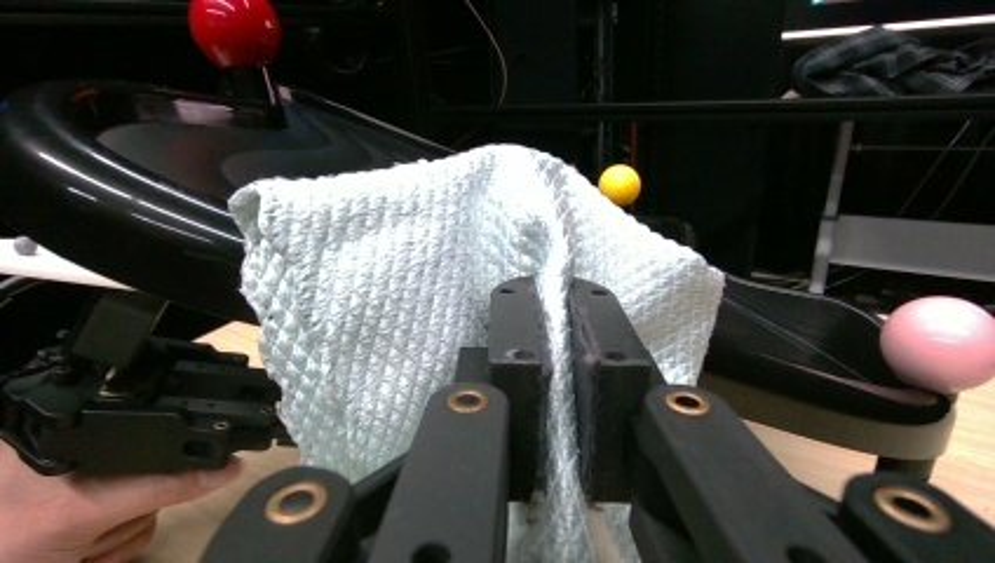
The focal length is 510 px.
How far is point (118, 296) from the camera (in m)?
0.199
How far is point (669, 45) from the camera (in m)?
1.554
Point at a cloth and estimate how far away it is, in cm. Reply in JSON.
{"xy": [388, 306], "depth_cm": 9.7}
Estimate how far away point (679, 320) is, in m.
0.109
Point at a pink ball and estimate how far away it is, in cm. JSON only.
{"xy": [946, 341], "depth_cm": 15.6}
